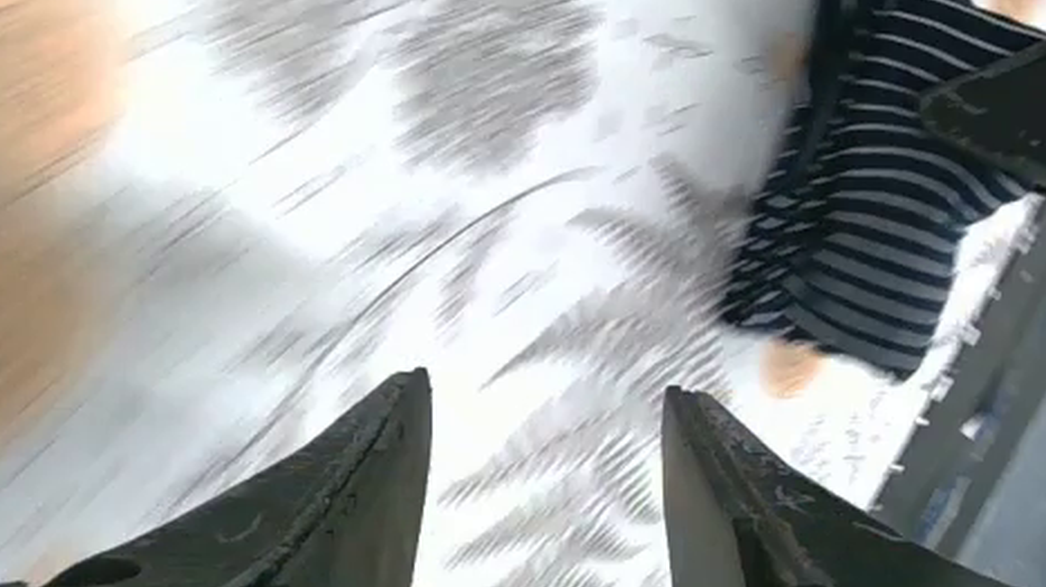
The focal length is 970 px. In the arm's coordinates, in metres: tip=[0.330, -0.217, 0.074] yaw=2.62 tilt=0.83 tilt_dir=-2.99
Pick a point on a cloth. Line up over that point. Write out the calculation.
Cloth: pixel (874, 193)
Where the gripper would land: (359, 297)
Gap right in the picture: about 0.144 m
Gap up in the picture: about -0.002 m
Picture right, in the arm's axes = (cos(yaw), sin(yaw)) = (cos(2.62), sin(2.62)) = (-0.867, 0.498)
Picture up, in the arm's axes = (-sin(yaw), cos(yaw)) = (-0.498, -0.867)
Move = gap right * picture right + gap up * picture up = 0.144 * (-0.867, 0.498) + (-0.002) * (-0.498, -0.867) = (-0.124, 0.073) m
New position = tip + move = (0.330, -0.217) + (-0.124, 0.073) = (0.206, -0.144) m
Distance to move = sqrt((-0.124)^2 + 0.073^2) = 0.144 m
Lined up already (within 0.02 m)? 0.144 >= 0.02, so no
